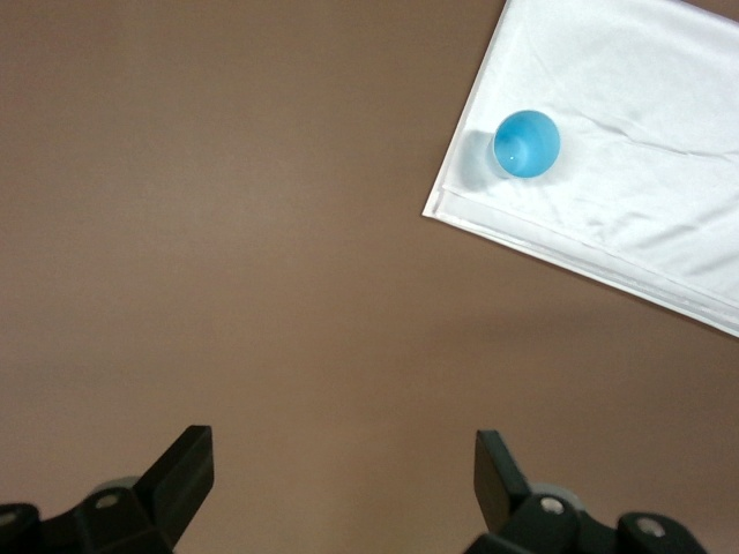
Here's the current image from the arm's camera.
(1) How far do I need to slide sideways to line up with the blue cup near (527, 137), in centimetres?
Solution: Maybe 18.4 centimetres right.
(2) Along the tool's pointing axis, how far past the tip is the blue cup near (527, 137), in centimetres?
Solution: It's 35.8 centimetres.
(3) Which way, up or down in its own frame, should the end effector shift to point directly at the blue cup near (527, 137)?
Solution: The gripper should go up.
